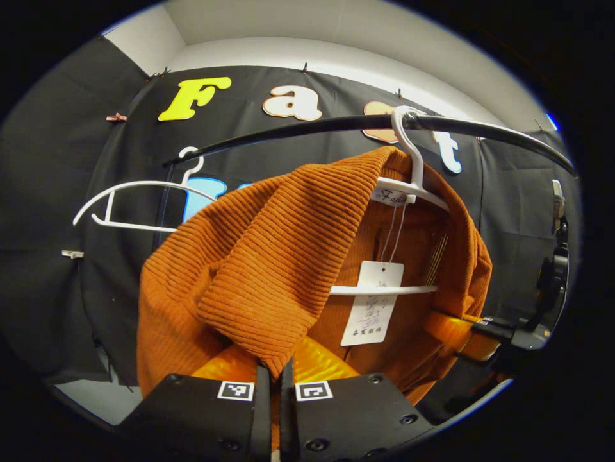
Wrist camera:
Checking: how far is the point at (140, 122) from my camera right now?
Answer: That's 576mm.
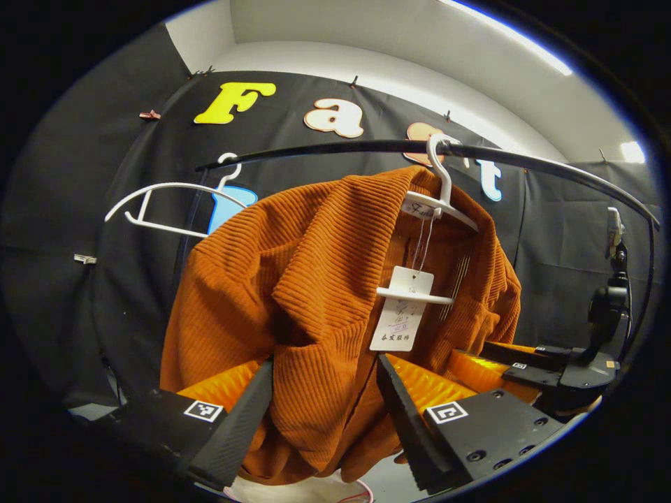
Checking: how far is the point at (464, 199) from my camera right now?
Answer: That's 184mm.
